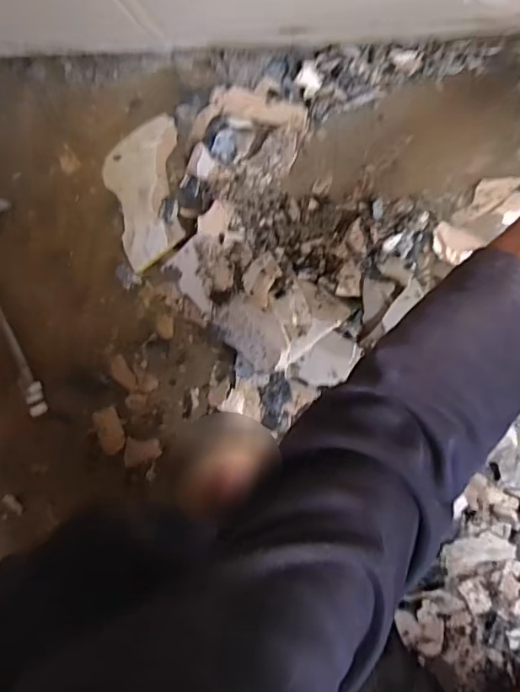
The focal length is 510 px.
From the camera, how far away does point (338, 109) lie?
460mm

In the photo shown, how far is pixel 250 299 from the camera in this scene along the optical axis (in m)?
0.48

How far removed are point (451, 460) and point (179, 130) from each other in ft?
1.28

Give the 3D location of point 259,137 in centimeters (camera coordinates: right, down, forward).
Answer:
(-0.1, -20.8, 47.8)

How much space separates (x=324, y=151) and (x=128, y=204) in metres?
0.21

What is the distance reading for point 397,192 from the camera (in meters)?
0.48

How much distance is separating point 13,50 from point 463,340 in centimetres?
47.0

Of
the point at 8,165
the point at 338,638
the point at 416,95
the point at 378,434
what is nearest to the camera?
the point at 338,638

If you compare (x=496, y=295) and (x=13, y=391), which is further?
(x=13, y=391)

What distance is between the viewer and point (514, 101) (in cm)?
44.7

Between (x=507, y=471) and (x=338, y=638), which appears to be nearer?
(x=338, y=638)

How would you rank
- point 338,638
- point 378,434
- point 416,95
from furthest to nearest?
1. point 416,95
2. point 378,434
3. point 338,638

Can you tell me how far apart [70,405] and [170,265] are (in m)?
0.19

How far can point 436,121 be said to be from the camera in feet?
1.51

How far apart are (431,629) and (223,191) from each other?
46.6cm

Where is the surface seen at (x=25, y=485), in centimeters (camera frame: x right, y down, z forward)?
(-26.1, 15.1, 57.6)

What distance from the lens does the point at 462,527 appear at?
0.53m

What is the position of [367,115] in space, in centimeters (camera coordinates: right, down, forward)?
(10.2, -22.0, 46.1)

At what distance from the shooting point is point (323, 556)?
20.7cm

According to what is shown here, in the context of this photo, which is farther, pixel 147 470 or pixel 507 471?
pixel 147 470

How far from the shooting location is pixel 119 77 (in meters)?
0.47

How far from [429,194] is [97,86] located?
34.9 cm

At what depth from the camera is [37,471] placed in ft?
1.88
